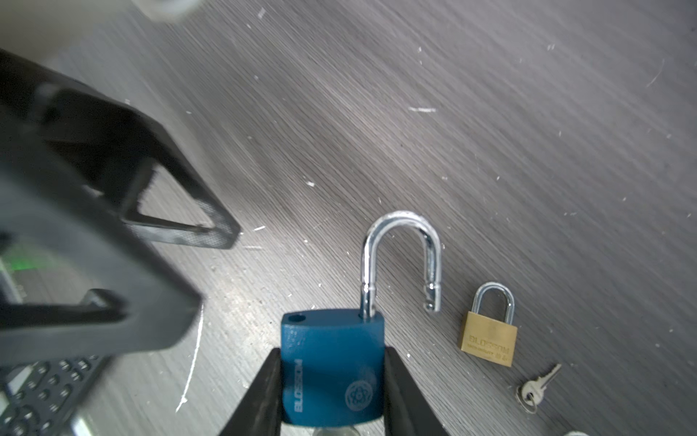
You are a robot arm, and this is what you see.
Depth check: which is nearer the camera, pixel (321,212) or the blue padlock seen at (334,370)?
blue padlock seen at (334,370)
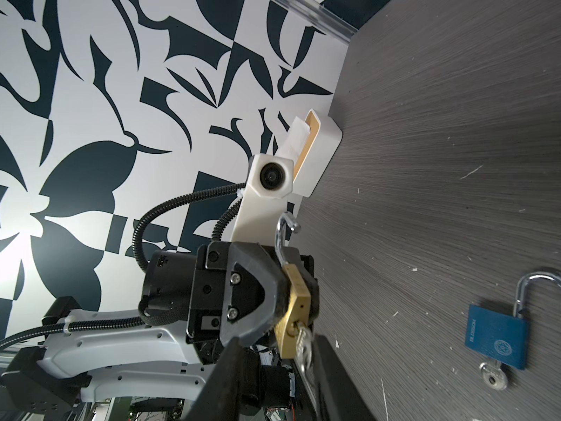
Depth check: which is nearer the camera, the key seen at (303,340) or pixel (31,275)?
key seen at (303,340)
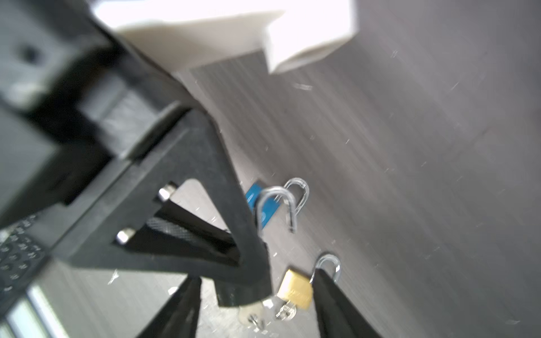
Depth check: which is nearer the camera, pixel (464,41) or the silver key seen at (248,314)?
silver key seen at (248,314)
